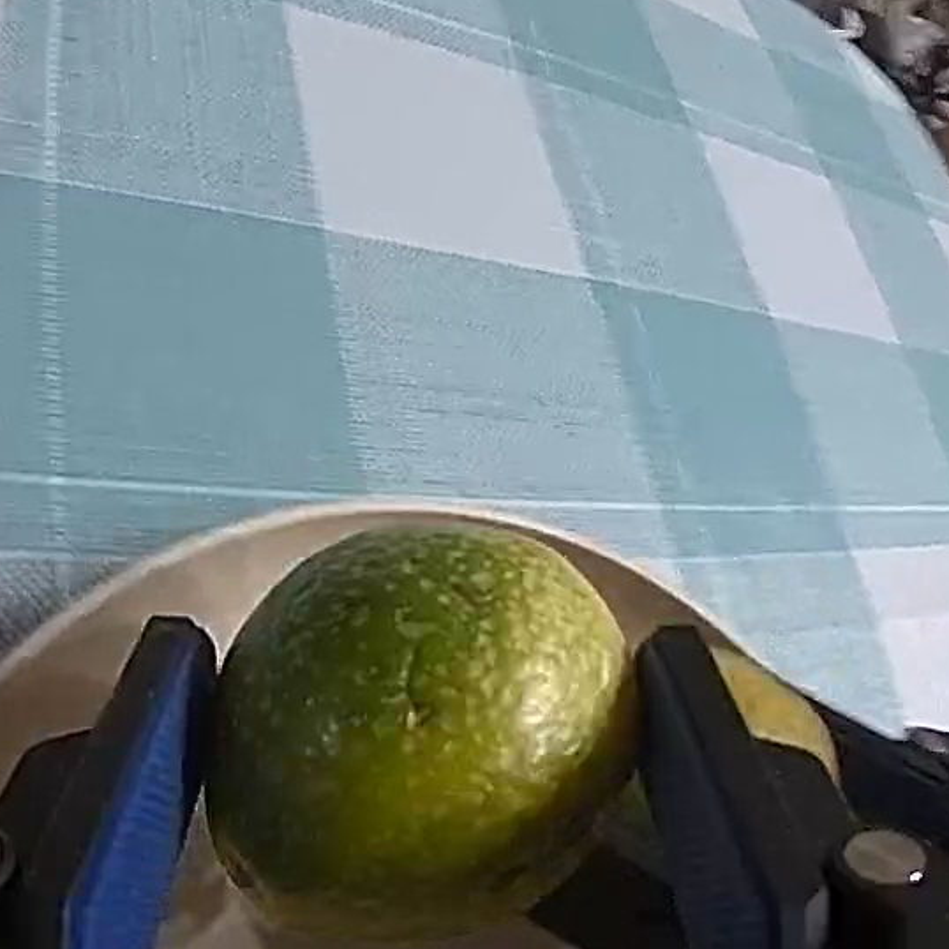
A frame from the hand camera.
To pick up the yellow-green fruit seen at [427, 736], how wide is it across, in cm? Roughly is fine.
4 centimeters.
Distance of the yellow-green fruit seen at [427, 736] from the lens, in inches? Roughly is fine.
4 inches.
